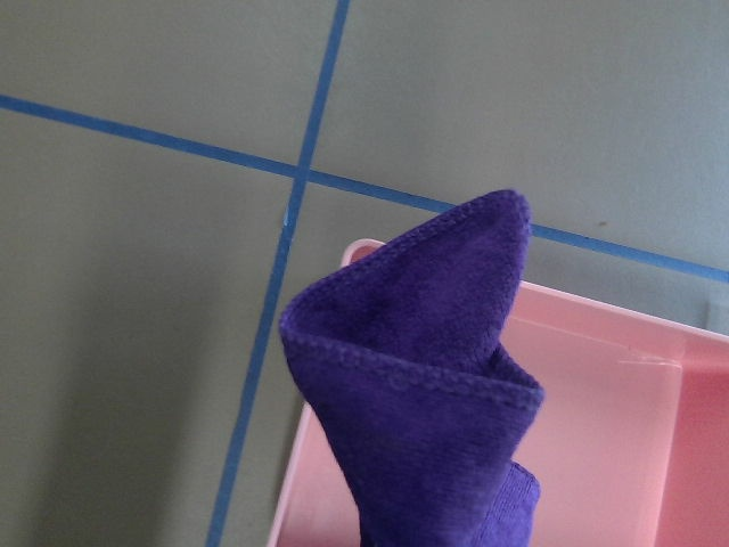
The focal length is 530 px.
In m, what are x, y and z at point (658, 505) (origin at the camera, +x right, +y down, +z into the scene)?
(0.241, 0.192, 0.431)

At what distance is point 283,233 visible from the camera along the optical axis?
41.3 cm

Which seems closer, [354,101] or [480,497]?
[480,497]

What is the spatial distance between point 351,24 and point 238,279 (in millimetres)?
230

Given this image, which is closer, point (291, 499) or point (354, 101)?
point (291, 499)

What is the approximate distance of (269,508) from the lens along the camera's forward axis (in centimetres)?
39.2

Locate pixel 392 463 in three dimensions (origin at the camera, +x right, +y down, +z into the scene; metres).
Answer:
(0.006, 0.043, 0.119)

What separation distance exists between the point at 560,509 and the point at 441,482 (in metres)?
0.361

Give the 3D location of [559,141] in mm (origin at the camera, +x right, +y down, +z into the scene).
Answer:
(167, -112, 454)

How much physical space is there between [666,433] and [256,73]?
448 mm

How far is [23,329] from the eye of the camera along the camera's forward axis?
379 mm

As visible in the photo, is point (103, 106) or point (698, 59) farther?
point (698, 59)

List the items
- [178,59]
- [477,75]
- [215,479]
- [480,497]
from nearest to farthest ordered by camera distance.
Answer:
1. [480,497]
2. [215,479]
3. [178,59]
4. [477,75]

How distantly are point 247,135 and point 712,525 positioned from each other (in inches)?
18.19

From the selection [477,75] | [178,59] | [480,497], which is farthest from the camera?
[477,75]

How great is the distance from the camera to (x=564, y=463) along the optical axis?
16.68 inches

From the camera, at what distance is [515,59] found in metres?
0.456

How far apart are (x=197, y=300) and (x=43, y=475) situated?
0.530 ft

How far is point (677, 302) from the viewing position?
0.455 metres

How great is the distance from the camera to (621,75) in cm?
46.9

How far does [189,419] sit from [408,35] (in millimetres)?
354

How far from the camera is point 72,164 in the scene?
0.394 metres

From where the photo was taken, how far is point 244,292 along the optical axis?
0.404 metres
